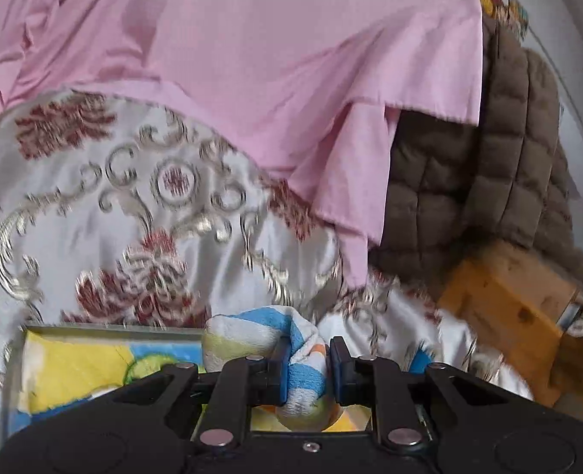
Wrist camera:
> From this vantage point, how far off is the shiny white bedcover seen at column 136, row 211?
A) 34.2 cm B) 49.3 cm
A) 34.2 cm
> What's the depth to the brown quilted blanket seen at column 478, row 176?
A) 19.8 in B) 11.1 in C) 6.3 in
A) 19.8 in
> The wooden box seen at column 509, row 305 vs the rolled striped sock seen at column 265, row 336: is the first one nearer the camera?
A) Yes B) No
B) No
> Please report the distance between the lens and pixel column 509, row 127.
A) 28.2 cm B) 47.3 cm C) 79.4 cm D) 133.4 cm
B) 47.3 cm
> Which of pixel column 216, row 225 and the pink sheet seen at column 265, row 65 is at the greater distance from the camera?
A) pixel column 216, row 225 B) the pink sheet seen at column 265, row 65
B) the pink sheet seen at column 265, row 65
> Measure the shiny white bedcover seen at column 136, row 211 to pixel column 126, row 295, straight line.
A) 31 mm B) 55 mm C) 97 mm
C) 97 mm
